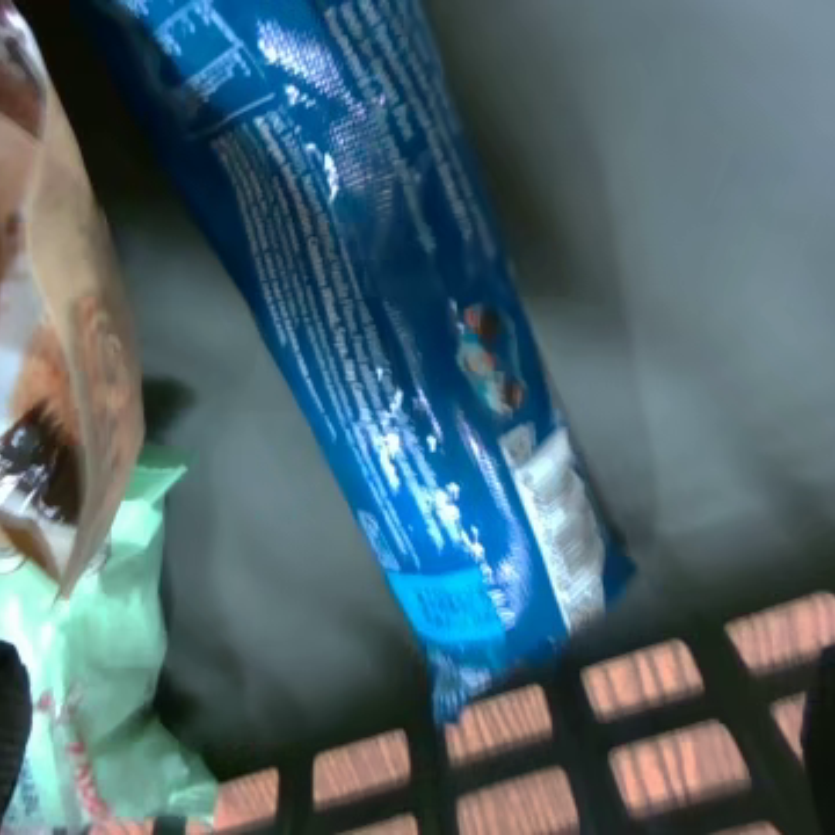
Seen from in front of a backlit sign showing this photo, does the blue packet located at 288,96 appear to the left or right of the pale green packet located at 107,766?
right

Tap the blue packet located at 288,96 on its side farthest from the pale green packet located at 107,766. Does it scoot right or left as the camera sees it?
left

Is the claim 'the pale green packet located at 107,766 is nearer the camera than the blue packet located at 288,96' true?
no

